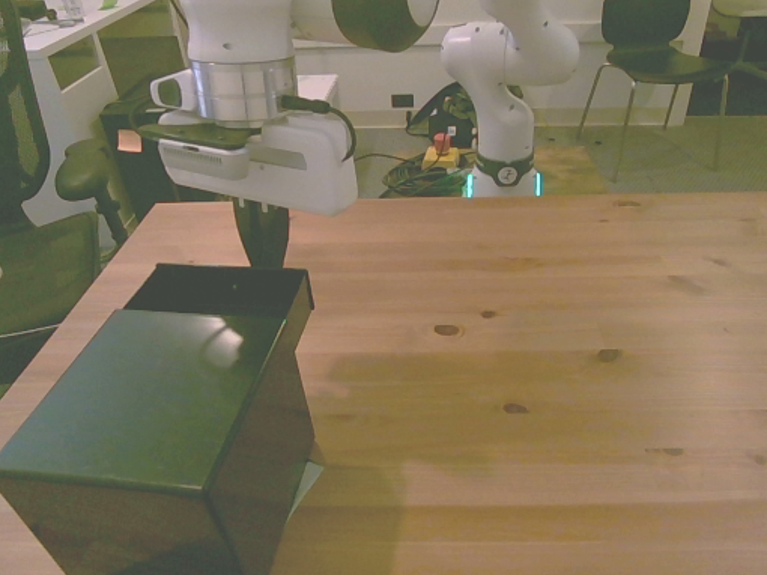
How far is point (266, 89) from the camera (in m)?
0.471
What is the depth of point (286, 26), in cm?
48.0
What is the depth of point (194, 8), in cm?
44.3
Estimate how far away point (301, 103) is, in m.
0.478
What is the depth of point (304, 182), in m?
0.491
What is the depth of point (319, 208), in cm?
49.5
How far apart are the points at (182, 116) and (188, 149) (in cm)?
3.7
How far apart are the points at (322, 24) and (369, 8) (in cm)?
5.8
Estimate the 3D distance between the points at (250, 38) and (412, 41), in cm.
13.5
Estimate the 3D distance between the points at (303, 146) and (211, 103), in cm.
7.9
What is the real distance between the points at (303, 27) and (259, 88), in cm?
8.5
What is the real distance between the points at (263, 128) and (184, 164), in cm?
11.1
